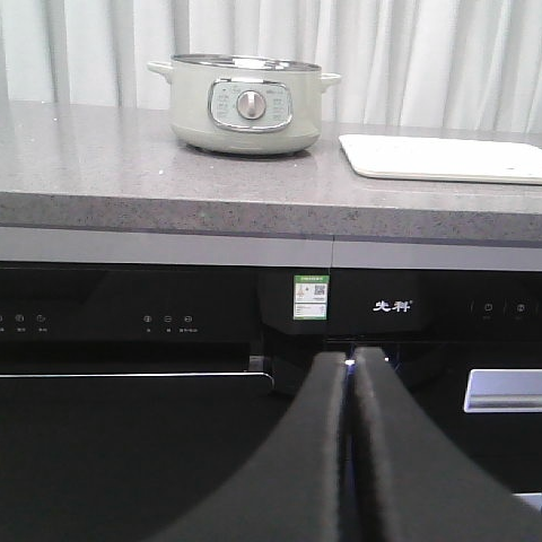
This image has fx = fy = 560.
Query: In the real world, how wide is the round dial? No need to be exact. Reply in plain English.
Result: It's about 4 centimeters across.
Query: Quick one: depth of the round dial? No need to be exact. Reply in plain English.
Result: It's about 79 centimeters away.
